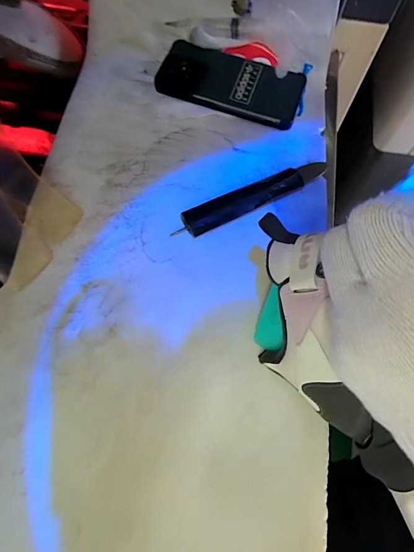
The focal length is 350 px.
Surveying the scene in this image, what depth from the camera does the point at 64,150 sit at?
14.79 inches

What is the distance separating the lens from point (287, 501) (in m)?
0.262

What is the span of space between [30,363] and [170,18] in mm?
426

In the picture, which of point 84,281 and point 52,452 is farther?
point 84,281

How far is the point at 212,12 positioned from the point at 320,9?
129 mm

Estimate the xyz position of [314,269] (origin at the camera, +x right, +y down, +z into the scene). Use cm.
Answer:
(7.2, -0.4, 23.7)

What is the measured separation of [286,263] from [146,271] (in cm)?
13.4

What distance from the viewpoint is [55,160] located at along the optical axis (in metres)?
0.370

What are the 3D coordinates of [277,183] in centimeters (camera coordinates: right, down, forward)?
(7.2, -9.5, 36.1)

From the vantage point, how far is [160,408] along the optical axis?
0.283 m

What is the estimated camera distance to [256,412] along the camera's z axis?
28.7cm

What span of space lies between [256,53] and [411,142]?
16.86 inches

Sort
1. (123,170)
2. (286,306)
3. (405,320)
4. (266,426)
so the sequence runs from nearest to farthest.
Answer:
(405,320)
(286,306)
(266,426)
(123,170)

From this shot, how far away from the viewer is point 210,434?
278mm

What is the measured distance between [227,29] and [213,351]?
37.4 cm

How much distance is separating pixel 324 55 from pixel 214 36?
0.434 ft

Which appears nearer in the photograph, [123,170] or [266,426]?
[266,426]

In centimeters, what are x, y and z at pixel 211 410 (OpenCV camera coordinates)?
(0.4, 10.9, 28.6)

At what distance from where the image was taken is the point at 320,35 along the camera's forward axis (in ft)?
1.325

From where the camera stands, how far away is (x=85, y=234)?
1.114 feet

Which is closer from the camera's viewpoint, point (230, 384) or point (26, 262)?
point (230, 384)

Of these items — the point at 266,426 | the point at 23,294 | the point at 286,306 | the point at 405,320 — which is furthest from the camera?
the point at 23,294

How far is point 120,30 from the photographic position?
16.65 inches
